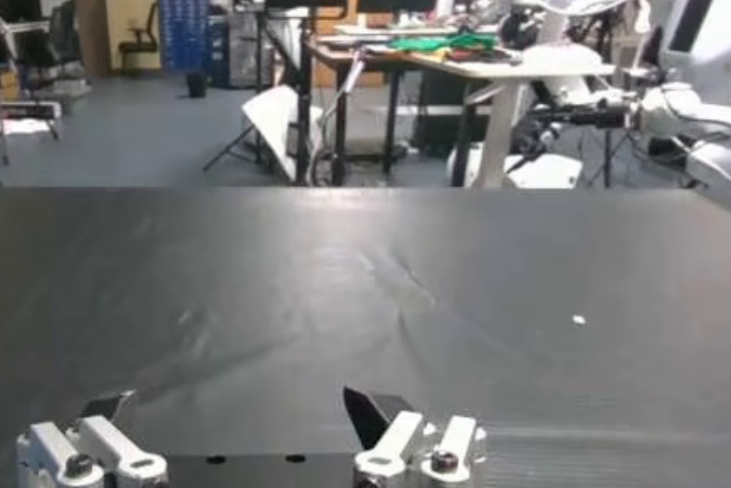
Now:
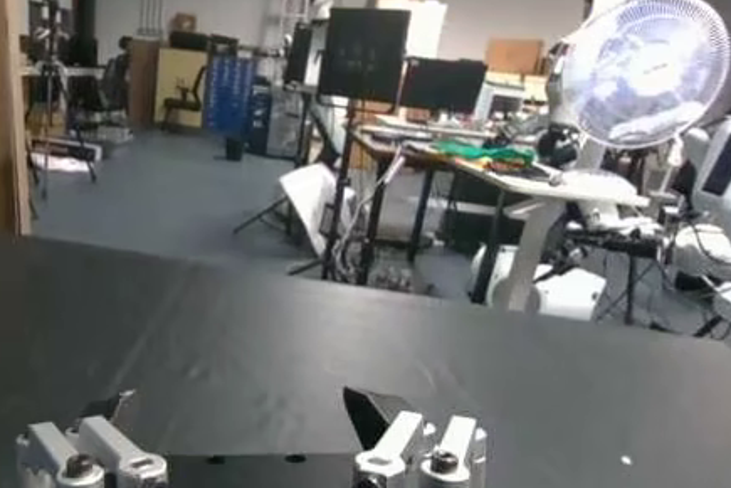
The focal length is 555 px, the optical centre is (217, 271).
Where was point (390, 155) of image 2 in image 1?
[348, 62]
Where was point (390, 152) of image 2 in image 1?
[348, 58]
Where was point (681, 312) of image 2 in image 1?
[658, 183]
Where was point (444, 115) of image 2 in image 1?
[404, 16]
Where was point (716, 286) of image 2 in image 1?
[687, 147]
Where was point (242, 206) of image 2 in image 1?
[211, 142]
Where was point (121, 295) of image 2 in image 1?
[33, 231]
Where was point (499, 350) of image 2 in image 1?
[446, 230]
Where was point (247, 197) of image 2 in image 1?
[215, 133]
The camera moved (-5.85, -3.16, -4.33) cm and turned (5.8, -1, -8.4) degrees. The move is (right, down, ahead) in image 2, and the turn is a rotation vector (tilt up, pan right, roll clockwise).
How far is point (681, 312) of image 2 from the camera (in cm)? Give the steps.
In image 1: (658, 183)
Lens distortion: small
Without the rotation = (658, 183) rotated by (-5.8, 1, 8.4) degrees = (676, 305)
Parallax in y = 305 - 312 = -7 px, too small to triangulate
Depth ≈ 279.6 cm
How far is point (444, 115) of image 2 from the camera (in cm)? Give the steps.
In image 1: (404, 16)
Lens distortion: small
Without the rotation = (404, 16) rotated by (-5.8, 1, 8.4) degrees = (438, 109)
Parallax in x = 438 - 444 = -6 px, too small to triangulate
Depth ≈ 373.3 cm
